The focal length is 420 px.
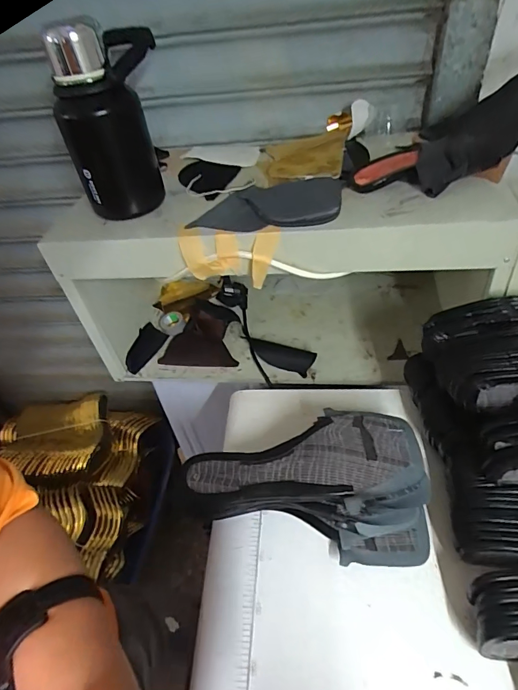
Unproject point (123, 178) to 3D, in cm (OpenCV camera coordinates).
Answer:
(-17.7, -21.8, 55.5)

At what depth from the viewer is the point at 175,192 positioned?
24.89 inches

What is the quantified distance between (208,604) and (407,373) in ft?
1.212

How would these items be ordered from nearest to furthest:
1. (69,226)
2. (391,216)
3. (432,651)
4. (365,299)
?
(432,651) → (391,216) → (365,299) → (69,226)

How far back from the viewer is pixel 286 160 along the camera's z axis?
0.630 meters

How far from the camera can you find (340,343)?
715 millimetres

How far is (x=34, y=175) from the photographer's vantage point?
78.9 cm

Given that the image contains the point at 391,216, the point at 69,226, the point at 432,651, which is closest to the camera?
the point at 432,651

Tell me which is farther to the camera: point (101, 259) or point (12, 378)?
point (12, 378)

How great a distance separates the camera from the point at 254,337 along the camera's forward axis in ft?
2.510

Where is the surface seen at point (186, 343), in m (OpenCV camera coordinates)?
(-0.130, -0.002, 0.762)

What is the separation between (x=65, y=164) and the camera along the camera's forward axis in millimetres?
756

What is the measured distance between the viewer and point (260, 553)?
1.522ft

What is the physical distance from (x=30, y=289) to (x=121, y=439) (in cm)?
45.9

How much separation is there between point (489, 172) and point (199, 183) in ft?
1.270

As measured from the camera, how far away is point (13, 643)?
27.7 centimetres

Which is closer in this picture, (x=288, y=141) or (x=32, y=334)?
(x=288, y=141)

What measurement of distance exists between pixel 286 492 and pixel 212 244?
0.990 feet

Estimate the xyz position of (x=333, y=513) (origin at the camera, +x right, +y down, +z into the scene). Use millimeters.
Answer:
(78, 176, 443)

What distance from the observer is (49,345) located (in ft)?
3.810

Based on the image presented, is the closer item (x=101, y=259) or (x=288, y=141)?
(x=101, y=259)

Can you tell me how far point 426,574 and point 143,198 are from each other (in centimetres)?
56.3

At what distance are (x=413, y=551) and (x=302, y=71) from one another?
0.668 meters
